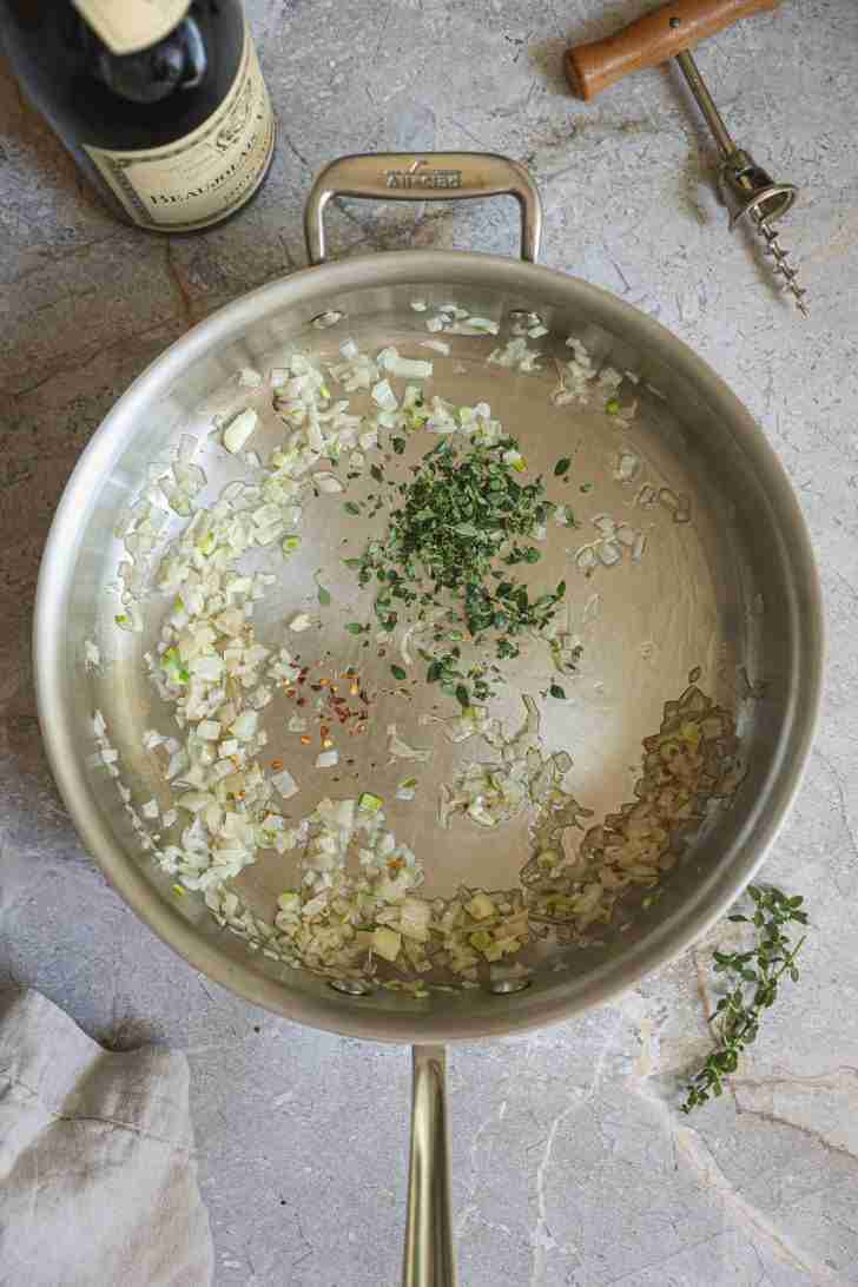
1. Which is farther from the spot the photo was taken from, the bottle label located at (199, 162) or the thyme sprig?
A: the bottle label
B: the thyme sprig
B
2. What's the camera's distance to the metal corkscrew screw located at (746, 184)?
A: 231 centimetres
B: 111 centimetres
C: 26 centimetres
D: 53 centimetres
D
3. How much does the metal corkscrew screw located at (746, 184) measure along its longest side?
A: 27 centimetres
B: 13 centimetres
B
4. Estimate the distance that separates the skillet handle located at (424, 187) and the thyme sprig located at (747, 987).
A: 35 centimetres
B: 56 centimetres
C: 89 centimetres
D: 22 centimetres
A
5. Tell me how long the skillet handle located at (424, 187) is, end to end.
A: 30 centimetres
B: 16 centimetres
C: 58 centimetres
D: 8 centimetres
D
6. camera to the skillet handle located at (424, 187) distance pls
A: 79 centimetres
B: 50 centimetres
C: 125 centimetres
D: 198 centimetres
B
7. Roughly how long would you say the thyme sprig is?
A: 10 centimetres
B: 22 centimetres
C: 5 centimetres
A
